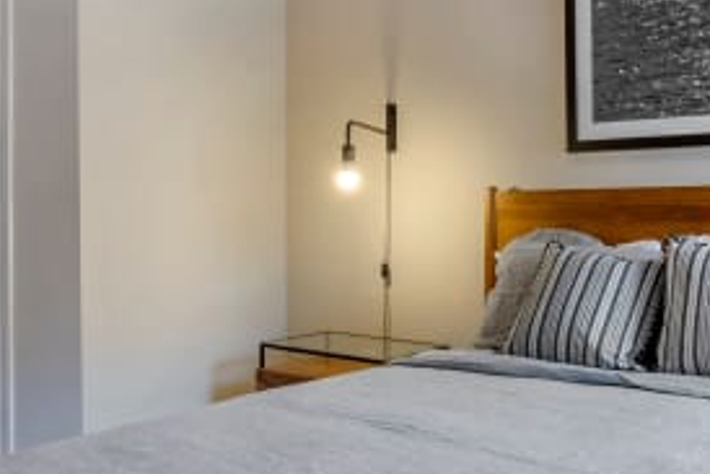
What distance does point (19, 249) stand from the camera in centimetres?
303

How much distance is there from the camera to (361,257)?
3484 mm

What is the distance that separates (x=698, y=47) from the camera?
2381mm

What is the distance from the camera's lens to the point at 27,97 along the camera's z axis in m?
3.03

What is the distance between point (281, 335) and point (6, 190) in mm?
1384

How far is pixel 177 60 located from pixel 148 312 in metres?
1.06

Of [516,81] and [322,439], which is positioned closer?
[322,439]

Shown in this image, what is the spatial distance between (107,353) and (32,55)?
3.83ft

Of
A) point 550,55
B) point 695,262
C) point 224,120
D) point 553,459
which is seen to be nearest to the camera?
point 553,459

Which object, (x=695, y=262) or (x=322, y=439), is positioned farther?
(x=695, y=262)

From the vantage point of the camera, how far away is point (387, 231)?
3.37 metres

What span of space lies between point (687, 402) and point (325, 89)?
94.1 inches

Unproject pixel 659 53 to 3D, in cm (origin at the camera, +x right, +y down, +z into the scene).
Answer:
(102, -61, 247)

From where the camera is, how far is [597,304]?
80.4 inches

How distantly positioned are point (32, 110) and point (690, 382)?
249 cm

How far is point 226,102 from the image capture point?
356 cm

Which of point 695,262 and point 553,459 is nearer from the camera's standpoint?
point 553,459

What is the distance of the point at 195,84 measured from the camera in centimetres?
344

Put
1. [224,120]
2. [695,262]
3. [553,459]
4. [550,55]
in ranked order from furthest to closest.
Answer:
[224,120], [550,55], [695,262], [553,459]

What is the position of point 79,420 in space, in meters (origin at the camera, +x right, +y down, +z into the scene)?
(-1.03, 0.70, 3.10)

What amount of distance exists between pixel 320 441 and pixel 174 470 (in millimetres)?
266

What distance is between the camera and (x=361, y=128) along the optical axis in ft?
11.2

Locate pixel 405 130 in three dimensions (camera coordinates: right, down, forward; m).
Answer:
(0.22, -0.45, 3.27)
